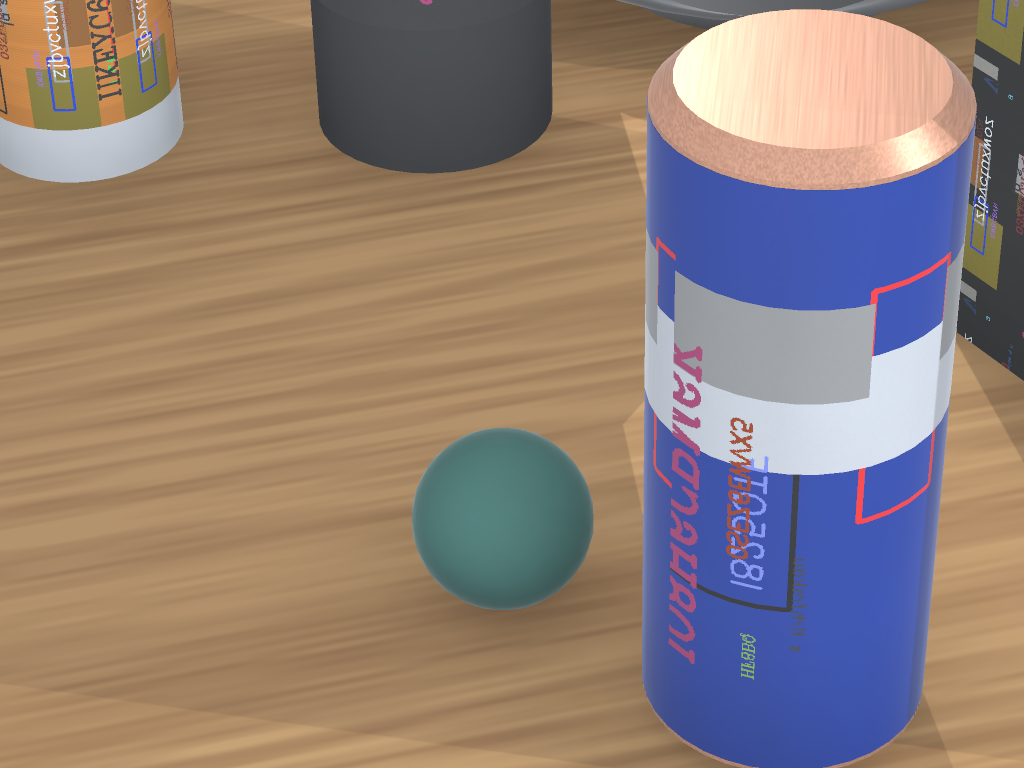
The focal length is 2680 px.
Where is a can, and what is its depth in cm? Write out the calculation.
Location: (798, 380)
Edge pixels: (644, 386), (950, 390)
Apparent span = sqrt((950 - 644)^2 + (390 - 386)^2) = 306 px
Real span: about 5.2 cm
Distance from the camera = focal length * real span / apparent span = 2680 * 5.2 / 306 = 45.5 cm
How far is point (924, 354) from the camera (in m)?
0.441
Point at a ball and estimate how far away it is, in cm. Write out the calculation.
Location: (502, 518)
Edge pixels: (502, 428), (502, 609)
Apparent span = 609 - 428 = 181 px
Real span: about 3.5 cm
Distance from the camera = focal length * real span / apparent span = 2680 * 3.5 / 181 = 51.8 cm
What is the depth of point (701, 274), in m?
0.431
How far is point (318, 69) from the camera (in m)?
0.670
